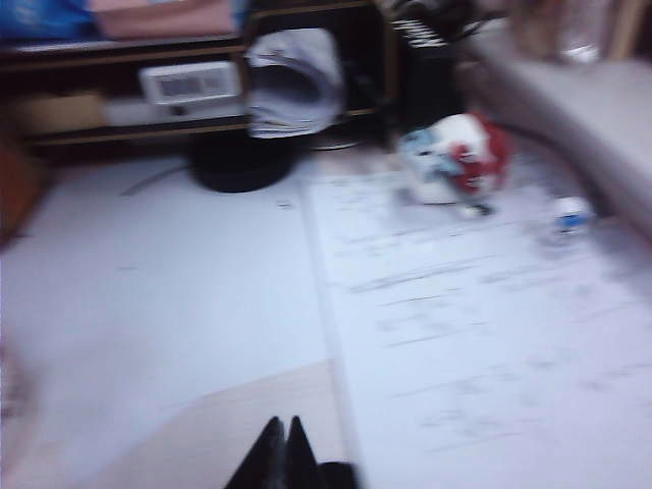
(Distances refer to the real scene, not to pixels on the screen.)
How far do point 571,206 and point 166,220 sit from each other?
0.988ft

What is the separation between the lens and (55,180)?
0.447m

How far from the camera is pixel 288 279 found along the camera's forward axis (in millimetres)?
312

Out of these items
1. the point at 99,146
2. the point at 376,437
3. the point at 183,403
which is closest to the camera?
the point at 376,437

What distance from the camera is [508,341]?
0.844 feet

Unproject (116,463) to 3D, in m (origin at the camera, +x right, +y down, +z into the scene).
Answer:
(-0.101, 0.104, 0.219)

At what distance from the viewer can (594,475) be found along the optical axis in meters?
0.196

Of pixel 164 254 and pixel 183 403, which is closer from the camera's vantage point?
pixel 183 403

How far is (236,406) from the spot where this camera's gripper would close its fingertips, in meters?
0.155

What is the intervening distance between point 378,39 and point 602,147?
8.29 inches

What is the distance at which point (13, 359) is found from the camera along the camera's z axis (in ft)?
0.899

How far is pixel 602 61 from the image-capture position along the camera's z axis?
0.450 metres

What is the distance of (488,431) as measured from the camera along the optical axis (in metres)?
0.216

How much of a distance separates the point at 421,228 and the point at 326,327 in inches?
4.64

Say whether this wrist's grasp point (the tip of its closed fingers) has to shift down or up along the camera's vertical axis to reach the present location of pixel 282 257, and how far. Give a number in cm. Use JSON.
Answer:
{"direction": "up", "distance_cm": 2.7}

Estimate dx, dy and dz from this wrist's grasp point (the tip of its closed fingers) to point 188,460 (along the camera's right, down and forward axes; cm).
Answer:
(-5.8, 6.4, 12.1)

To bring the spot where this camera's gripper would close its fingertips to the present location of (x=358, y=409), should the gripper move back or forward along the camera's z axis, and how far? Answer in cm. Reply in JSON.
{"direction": "forward", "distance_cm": 13.4}

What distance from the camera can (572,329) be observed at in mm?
262

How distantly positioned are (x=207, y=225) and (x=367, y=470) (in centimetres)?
23.1

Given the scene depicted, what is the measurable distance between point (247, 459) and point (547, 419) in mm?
186

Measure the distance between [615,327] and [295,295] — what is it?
7.35 inches

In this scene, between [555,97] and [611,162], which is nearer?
[611,162]

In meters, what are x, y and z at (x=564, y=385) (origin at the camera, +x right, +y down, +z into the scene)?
(0.116, 0.071, 0.232)

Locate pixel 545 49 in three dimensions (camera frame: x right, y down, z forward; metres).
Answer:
(0.202, -0.184, 0.441)

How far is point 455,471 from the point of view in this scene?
202 mm

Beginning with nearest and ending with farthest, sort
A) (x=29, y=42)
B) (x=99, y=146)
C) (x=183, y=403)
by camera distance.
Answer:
(x=183, y=403)
(x=29, y=42)
(x=99, y=146)

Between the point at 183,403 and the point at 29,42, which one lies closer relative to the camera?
the point at 183,403
